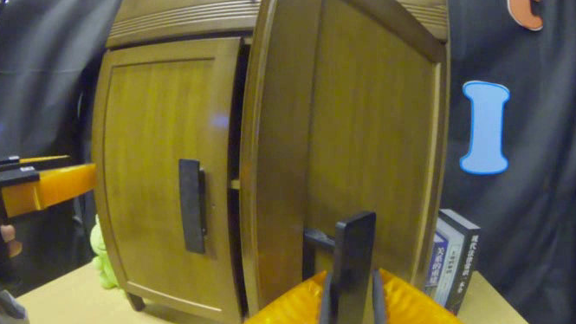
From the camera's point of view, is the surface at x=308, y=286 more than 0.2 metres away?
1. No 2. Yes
1.
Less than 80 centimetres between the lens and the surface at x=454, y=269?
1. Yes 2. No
1.
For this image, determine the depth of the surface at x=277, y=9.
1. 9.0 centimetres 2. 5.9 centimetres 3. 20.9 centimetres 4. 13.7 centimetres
4.
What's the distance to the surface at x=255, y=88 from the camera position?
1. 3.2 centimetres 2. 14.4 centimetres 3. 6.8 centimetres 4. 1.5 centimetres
2.
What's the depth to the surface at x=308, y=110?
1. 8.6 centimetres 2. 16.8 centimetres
2.
